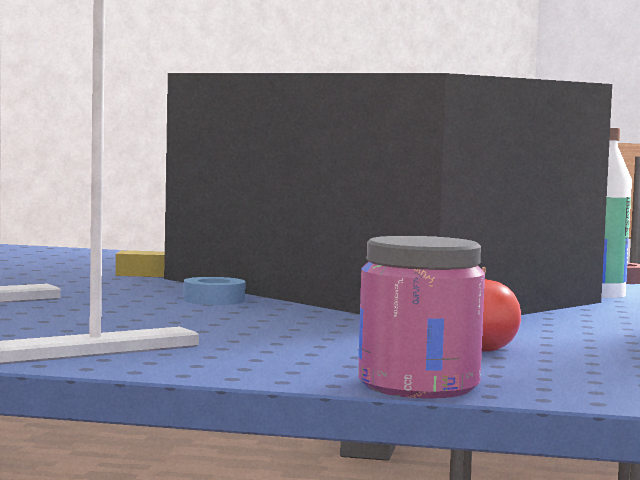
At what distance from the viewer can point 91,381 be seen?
86.5 cm

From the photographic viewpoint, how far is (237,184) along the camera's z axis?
128.7 centimetres

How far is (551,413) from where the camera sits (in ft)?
2.657

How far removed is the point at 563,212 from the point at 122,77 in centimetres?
361.7

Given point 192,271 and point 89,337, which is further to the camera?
point 192,271

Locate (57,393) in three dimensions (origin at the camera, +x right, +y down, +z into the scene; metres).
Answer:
(-0.178, 0.104, 0.869)

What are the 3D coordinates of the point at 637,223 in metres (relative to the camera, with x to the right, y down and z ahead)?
(0.748, -0.039, 3.016)

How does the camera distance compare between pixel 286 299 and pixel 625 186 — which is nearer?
pixel 286 299

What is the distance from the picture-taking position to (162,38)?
187.15 inches

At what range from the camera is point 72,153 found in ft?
15.071

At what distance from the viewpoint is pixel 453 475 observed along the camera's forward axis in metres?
2.763

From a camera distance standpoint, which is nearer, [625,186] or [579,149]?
[579,149]

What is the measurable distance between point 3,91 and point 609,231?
135.26 inches

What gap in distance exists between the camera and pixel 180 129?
1.346 metres

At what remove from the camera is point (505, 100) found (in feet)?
3.782

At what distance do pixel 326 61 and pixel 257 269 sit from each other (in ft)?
13.076

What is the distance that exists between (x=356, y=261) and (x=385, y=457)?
2.243m

